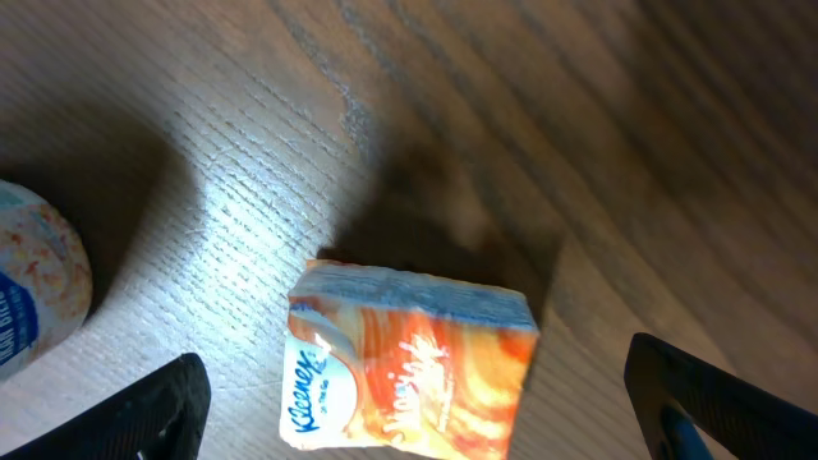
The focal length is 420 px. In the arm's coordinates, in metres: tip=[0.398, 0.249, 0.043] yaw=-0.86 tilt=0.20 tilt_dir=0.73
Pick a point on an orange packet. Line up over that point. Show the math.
Orange packet: at (410, 345)
Where the gripper would land: (405, 336)
Gap right in the image ≈ 0.001 m
Gap up in the image ≈ -0.003 m
Image right, in the arm's axes = (cos(yaw), sin(yaw)) = (cos(-0.86), sin(-0.86)) = (0.652, -0.758)
Image up, in the arm's axes = (-sin(yaw), cos(yaw)) = (0.758, 0.652)
Move = gap right · image right + gap up · image up = 0.001 · (0.652, -0.758) + (-0.003) · (0.758, 0.652) = (-0.002, -0.003) m
Target = tip + move = (0.398, 0.249) + (-0.002, -0.003) = (0.396, 0.246) m
Distance to move = √((-0.002)² + (-0.003)²) = 0.004 m
Lined up to begin with (within 0.02 m)? 0.004 < 0.02, so yes
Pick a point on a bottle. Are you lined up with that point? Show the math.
Bottle: at (44, 260)
Where the gripper would land: (405, 336)
Gap right in the image ≈ -0.110 m
Gap up in the image ≈ 0.017 m
Image right, in the arm's axes = (cos(yaw), sin(yaw)) = (cos(-0.86), sin(-0.86)) = (0.652, -0.758)
Image up, in the arm's axes = (-sin(yaw), cos(yaw)) = (0.758, 0.652)
Move = gap right · image right + gap up · image up = -0.110 · (0.652, -0.758) + 0.017 · (0.758, 0.652) = (-0.059, 0.094) m
Target = tip + move = (0.398, 0.249) + (-0.059, 0.094) = (0.339, 0.343) m
Distance to move = √((-0.059)² + 0.094²) = 0.111 m
Lined up (within 0.02 m)? 0.111 ≥ 0.02, so no
